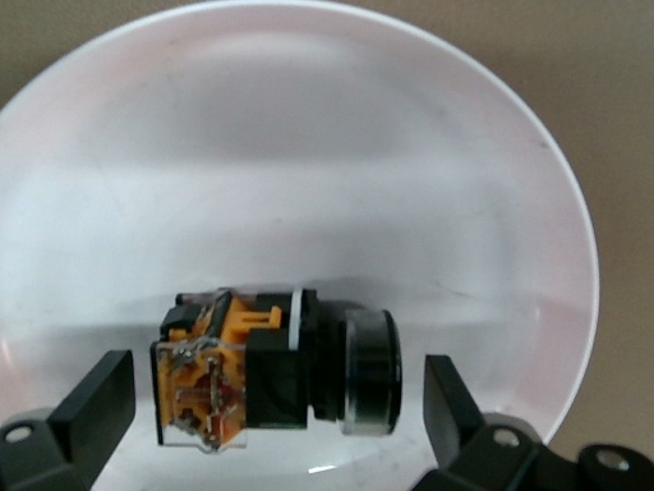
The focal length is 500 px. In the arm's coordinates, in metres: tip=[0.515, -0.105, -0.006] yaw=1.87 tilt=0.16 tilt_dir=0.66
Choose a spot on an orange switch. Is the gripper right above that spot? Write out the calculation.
Orange switch: pixel (275, 371)
Going straight down, the gripper lands at: (283, 366)
Error right in the image ~ -0.001 m
Error up in the image ~ 0.020 m
Image right, in the arm's axes = (cos(yaw), sin(yaw)) = (cos(1.87), sin(1.87)) = (-0.295, 0.956)
Image up, in the arm's axes = (-sin(yaw), cos(yaw)) = (-0.956, -0.295)
Move = error right * image right + error up * image up = -0.001 * (-0.295, 0.956) + 0.020 * (-0.956, -0.295) = (-0.019, -0.007) m
Goal = tip + move = (0.515, -0.105) + (-0.019, -0.007) = (0.496, -0.112) m
Distance to move = sqrt((-0.019)**2 + (-0.007)**2) = 0.02025 m
Lined up (within 0.02 m)? 0.02025 >= 0.02, so no
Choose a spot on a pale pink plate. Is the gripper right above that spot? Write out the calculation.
Pale pink plate: pixel (263, 160)
Going straight down, the gripper lands at: (283, 366)
Error right in the image ~ -0.003 m
Error up in the image ~ 0.071 m
Image right, in the arm's axes = (cos(yaw), sin(yaw)) = (cos(1.87), sin(1.87)) = (-0.295, 0.956)
Image up, in the arm's axes = (-sin(yaw), cos(yaw)) = (-0.956, -0.295)
Move = error right * image right + error up * image up = -0.003 * (-0.295, 0.956) + 0.071 * (-0.956, -0.295) = (-0.067, -0.024) m
Goal = tip + move = (0.515, -0.105) + (-0.067, -0.024) = (0.448, -0.129) m
Distance to move = sqrt((-0.067)**2 + (-0.024)**2) = 0.071 m
Lined up (within 0.02 m)? 0.071 >= 0.02, so no
